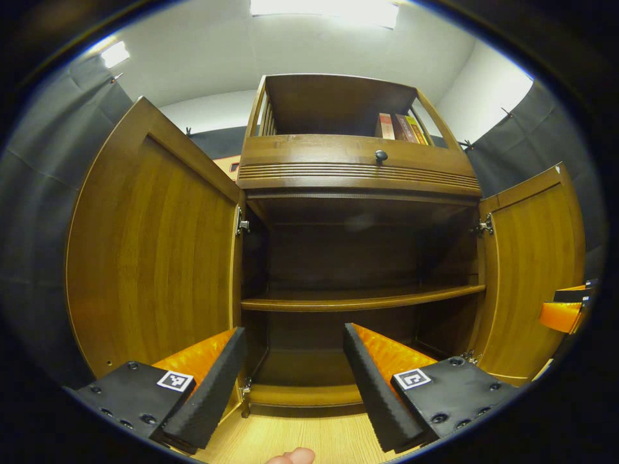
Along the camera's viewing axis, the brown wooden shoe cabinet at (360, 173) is 36.9 cm out.
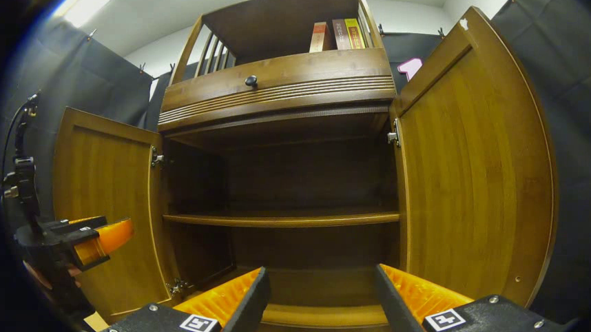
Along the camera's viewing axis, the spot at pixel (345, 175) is 72.2 cm out.
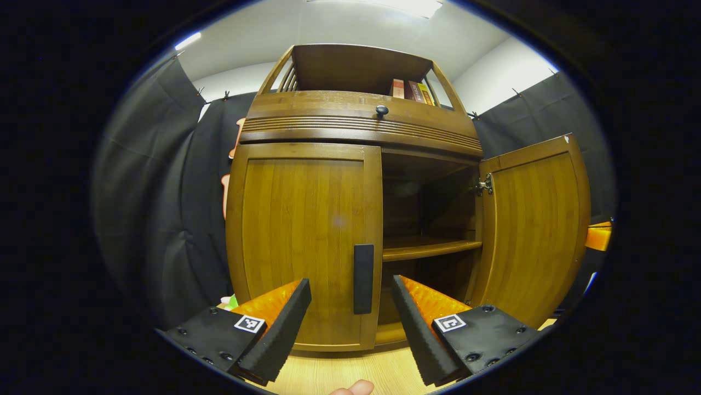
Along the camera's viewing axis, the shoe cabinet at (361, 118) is 30.9 cm out.
